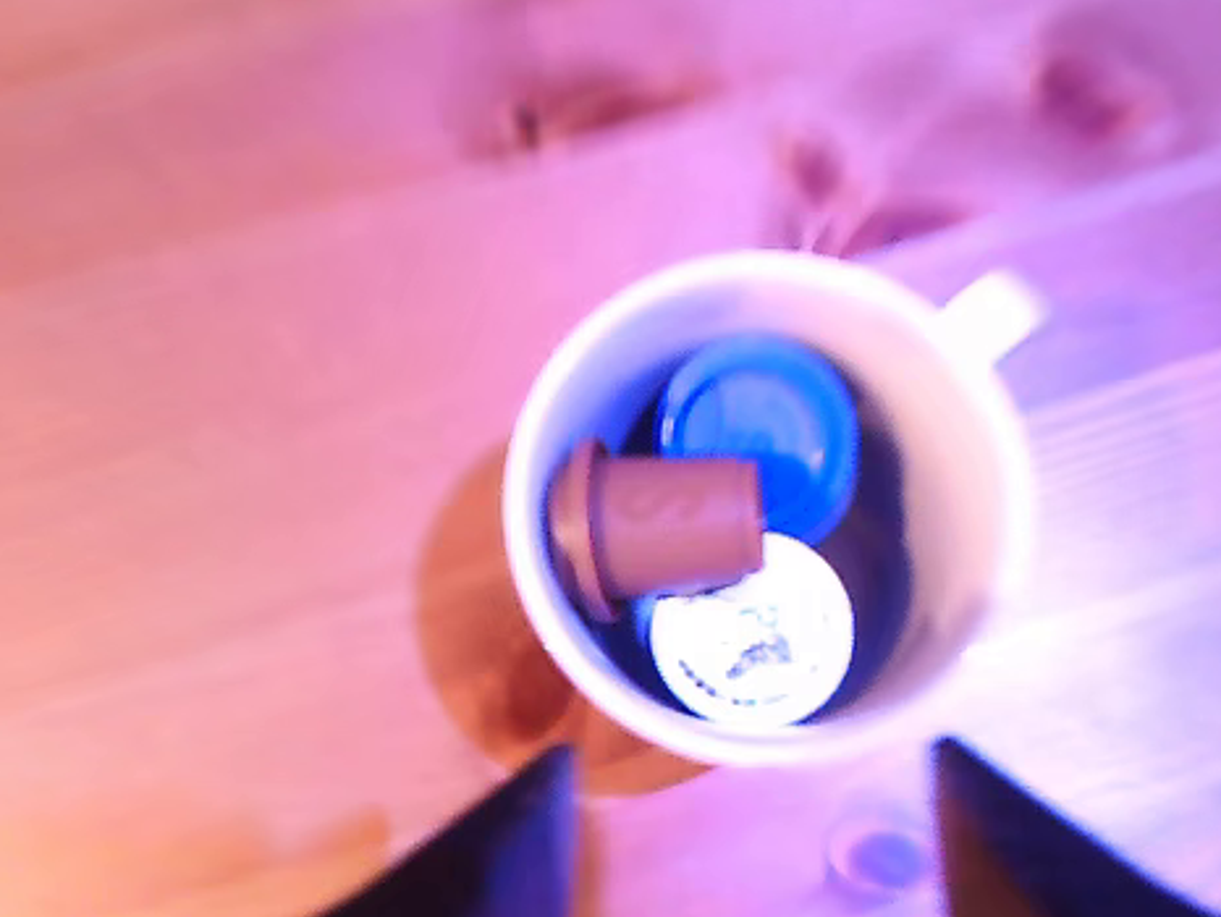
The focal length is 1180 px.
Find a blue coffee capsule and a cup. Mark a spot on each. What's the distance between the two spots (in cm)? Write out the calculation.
Blue coffee capsule: at (755, 399), depth ≈ 20.8 cm
Cup: at (918, 362), depth ≈ 20.0 cm
Difference across the image ≈ 2.8 cm
Depth difference = 20.8 - 20.0 = 0.8 cm
Total distance = √(difference across the image² + depth difference²) = √(2.8² + 0.8²) = 2.9 cm
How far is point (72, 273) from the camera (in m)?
0.27
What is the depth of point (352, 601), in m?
0.26
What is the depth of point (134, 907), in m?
0.25
